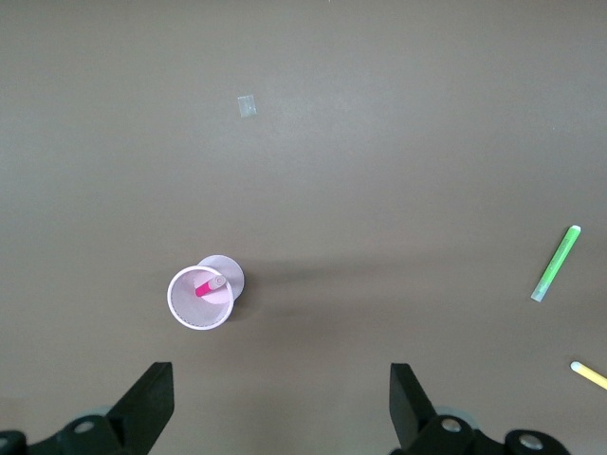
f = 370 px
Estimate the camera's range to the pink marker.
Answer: 20.6 in
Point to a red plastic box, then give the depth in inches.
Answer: Not in frame
